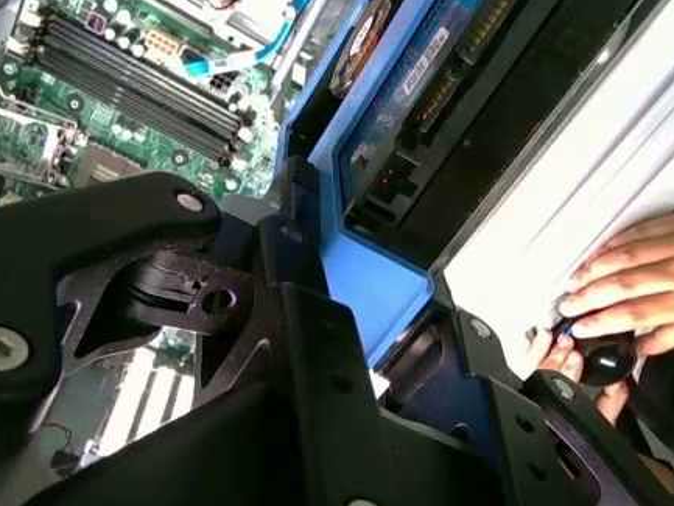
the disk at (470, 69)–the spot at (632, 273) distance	36.8 cm
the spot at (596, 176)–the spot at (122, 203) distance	41.7 cm
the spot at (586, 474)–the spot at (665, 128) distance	39.1 cm
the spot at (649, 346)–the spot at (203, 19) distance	39.6 cm
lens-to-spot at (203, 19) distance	38.0 cm
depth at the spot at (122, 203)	9.8 cm
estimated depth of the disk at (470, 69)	13.0 cm
